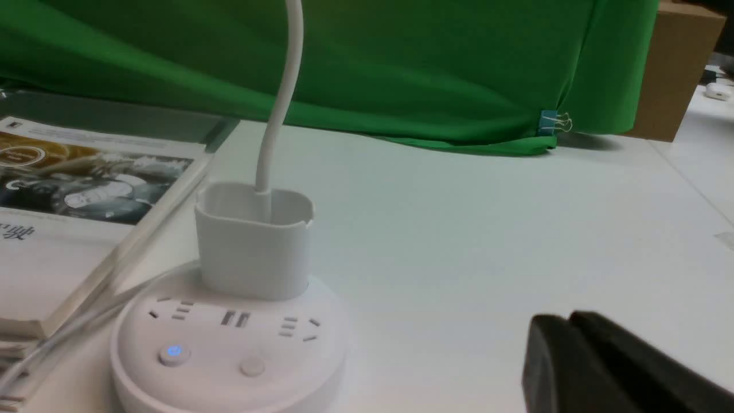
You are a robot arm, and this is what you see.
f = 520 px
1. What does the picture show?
A round white power strip with a white adapter and cable plugged in sits on a white table, with printed material to the left and a green cloth behind.
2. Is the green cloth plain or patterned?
plain
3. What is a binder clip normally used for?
holding sheets of paper together
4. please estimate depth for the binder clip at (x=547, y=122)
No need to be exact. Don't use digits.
Twenty-four inches
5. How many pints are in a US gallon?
8 pints
